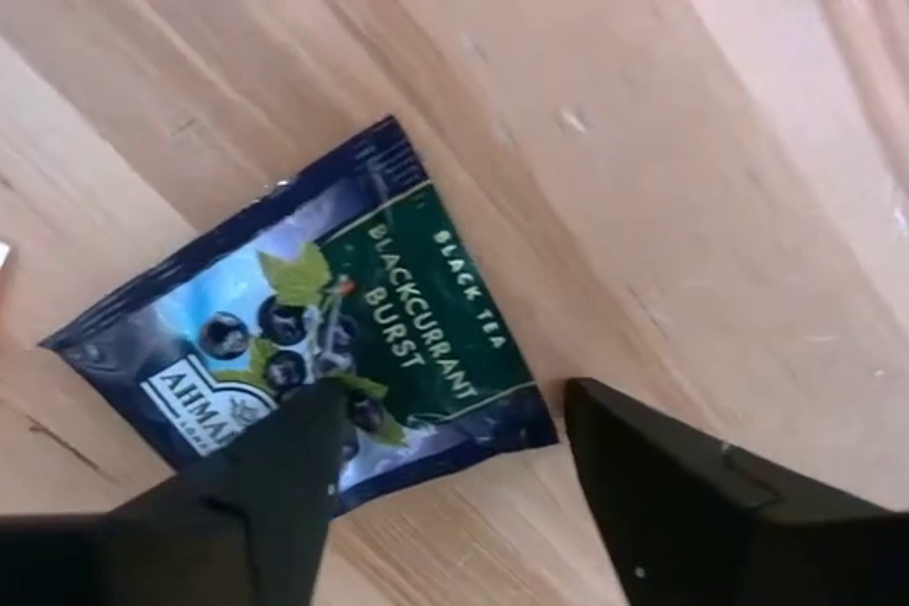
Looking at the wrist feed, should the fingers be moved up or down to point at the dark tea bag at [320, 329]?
up
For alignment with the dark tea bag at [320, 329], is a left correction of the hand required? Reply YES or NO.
YES
